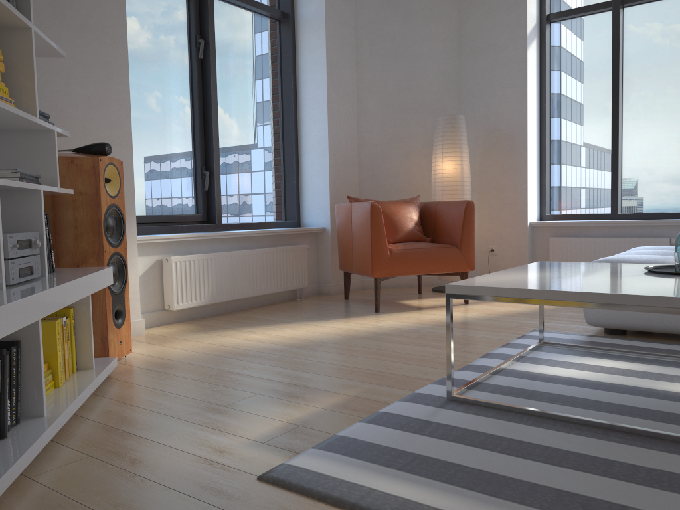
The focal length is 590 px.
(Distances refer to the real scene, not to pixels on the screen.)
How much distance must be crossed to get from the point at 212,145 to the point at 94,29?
1320mm

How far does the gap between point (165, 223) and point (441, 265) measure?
2043 millimetres

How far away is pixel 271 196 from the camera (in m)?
5.23

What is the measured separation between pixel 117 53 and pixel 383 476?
296 cm

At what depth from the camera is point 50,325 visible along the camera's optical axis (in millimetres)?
2214

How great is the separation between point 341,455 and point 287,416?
0.43 m

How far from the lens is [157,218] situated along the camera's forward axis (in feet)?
13.8

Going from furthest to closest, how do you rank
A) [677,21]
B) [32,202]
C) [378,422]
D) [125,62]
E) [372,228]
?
1. [677,21]
2. [372,228]
3. [125,62]
4. [32,202]
5. [378,422]

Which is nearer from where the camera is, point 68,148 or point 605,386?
point 605,386

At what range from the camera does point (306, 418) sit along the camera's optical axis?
6.76ft

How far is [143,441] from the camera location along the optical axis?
6.17 feet

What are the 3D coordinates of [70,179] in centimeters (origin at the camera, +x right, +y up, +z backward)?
(-126, 35, -274)

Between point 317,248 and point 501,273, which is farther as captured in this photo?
point 317,248

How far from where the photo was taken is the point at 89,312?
8.17 ft

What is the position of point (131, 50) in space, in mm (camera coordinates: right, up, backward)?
(-1437, 1409, -4064)

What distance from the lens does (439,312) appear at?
417 cm

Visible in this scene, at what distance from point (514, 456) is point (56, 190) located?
200cm

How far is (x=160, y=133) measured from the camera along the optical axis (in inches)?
168

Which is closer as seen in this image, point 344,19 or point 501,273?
point 501,273

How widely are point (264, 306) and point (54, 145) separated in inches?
96.4

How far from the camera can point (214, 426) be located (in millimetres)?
2004

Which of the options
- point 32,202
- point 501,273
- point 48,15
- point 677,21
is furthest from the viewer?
point 677,21

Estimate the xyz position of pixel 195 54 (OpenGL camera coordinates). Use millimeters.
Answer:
(-1092, 1518, -4451)
